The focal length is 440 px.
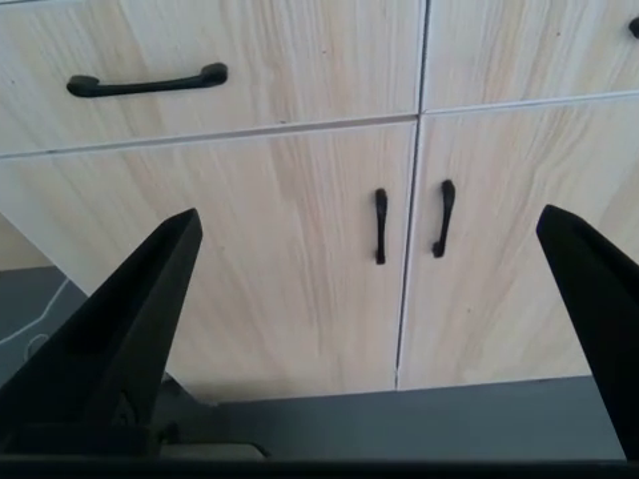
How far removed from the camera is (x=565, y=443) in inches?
36.17

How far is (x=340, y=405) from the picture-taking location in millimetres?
1028

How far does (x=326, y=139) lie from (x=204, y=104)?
0.11 meters

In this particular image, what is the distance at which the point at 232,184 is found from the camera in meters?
0.46

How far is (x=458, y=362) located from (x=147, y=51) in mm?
804

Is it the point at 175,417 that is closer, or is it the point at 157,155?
the point at 157,155

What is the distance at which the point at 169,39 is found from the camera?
0.33m

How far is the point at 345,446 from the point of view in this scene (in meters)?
0.98

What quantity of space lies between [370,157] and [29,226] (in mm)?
382

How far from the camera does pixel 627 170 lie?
1.558 ft

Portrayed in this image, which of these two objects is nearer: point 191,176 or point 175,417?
point 191,176

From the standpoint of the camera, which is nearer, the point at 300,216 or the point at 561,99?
the point at 561,99

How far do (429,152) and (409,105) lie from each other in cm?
6.3

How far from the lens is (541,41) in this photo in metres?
0.35

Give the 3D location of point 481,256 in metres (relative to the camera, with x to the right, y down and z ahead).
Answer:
(0.222, 0.022, 0.585)

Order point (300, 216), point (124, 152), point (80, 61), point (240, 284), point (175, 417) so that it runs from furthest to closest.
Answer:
1. point (175, 417)
2. point (240, 284)
3. point (300, 216)
4. point (124, 152)
5. point (80, 61)

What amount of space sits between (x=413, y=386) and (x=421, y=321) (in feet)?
1.12

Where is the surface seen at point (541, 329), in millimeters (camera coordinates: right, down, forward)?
(414, 167, 792)

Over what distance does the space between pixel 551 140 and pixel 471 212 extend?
118 millimetres

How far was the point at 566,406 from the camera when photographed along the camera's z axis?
96.2 centimetres

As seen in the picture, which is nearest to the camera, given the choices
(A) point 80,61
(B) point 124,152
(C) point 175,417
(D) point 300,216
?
(A) point 80,61

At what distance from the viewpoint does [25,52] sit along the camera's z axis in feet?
1.10

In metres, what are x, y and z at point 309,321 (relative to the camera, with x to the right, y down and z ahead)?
(-0.014, 0.133, 0.715)
